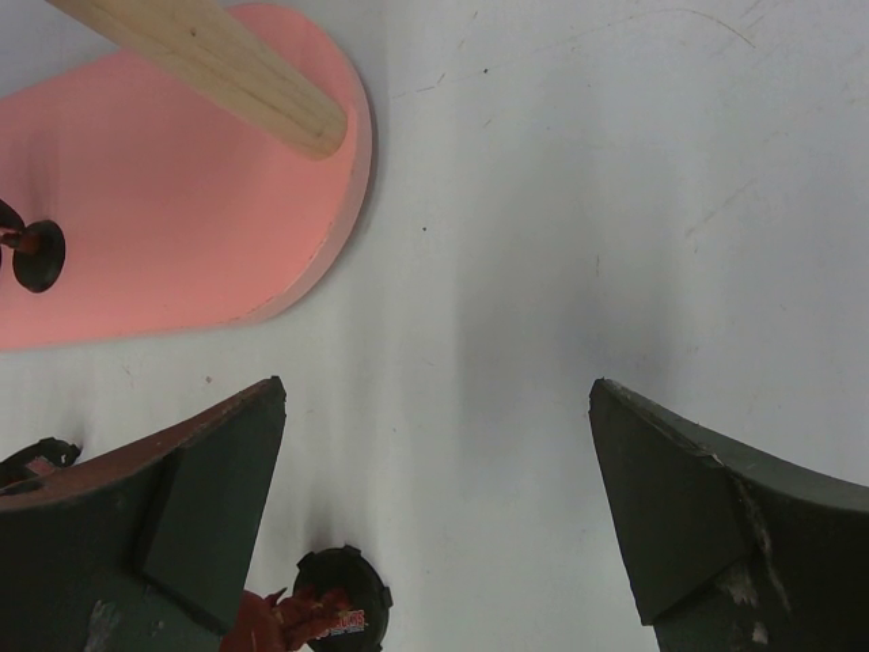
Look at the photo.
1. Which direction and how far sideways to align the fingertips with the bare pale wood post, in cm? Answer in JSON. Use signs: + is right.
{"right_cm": -8.2}
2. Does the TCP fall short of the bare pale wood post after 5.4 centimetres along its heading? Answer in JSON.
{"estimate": true}
